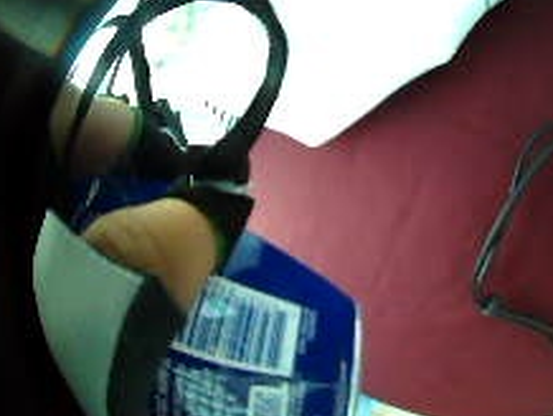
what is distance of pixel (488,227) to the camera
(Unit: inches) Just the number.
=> 2.8
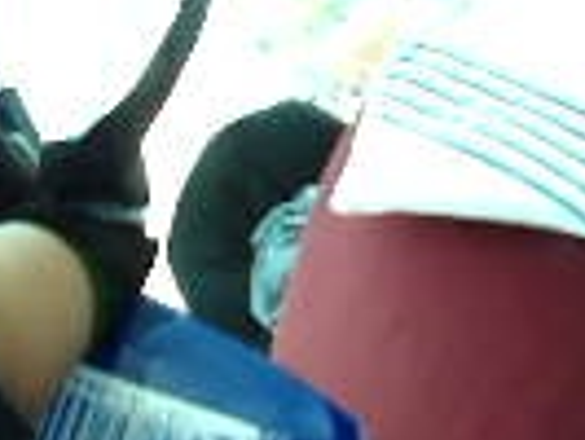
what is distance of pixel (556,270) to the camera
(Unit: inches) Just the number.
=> 4.1
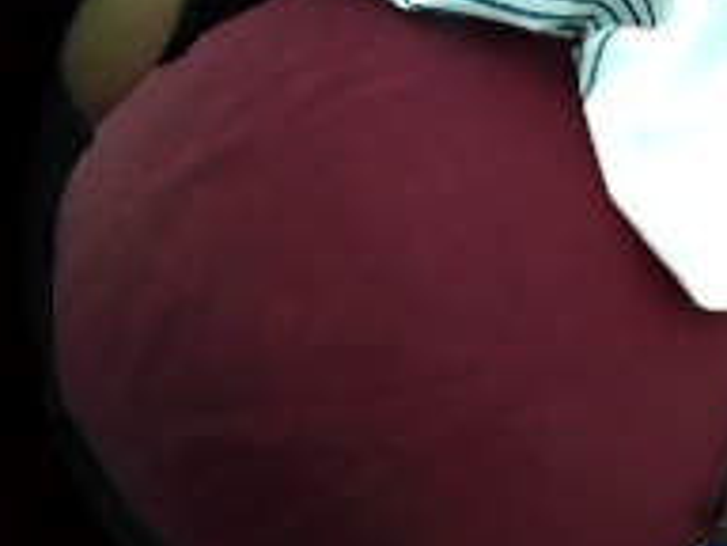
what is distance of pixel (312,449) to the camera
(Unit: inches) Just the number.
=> 3.7
